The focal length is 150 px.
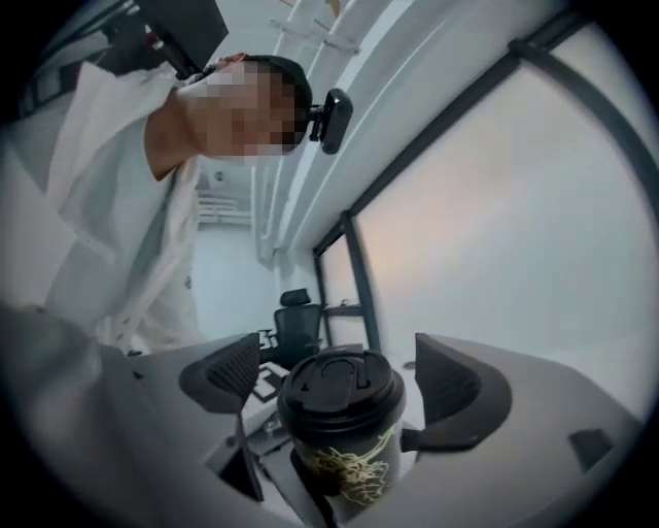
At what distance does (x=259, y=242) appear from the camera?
2.203 metres

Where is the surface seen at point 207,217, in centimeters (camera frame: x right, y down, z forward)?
(-218.0, -76.7, 228.2)

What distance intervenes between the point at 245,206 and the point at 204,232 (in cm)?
93.8

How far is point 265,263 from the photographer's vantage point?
9.179 feet

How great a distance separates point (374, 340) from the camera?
111.0 cm

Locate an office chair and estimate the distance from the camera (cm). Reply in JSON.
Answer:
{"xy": [296, 319], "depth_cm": 144.5}

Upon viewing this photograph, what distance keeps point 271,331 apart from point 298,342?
87.8cm

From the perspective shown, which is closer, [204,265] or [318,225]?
[318,225]

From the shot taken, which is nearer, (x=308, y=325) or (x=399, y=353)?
(x=399, y=353)

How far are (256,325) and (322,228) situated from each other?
2.027 meters

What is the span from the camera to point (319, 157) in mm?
1021

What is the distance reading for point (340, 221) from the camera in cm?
152.4

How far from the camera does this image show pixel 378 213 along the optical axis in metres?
1.135

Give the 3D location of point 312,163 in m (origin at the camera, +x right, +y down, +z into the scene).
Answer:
(-0.138, -0.733, 1.063)

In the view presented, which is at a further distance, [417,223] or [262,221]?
[262,221]

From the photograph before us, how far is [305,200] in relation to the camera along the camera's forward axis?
4.774 feet

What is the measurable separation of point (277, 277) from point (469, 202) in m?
2.556

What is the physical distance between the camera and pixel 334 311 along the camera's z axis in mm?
1728
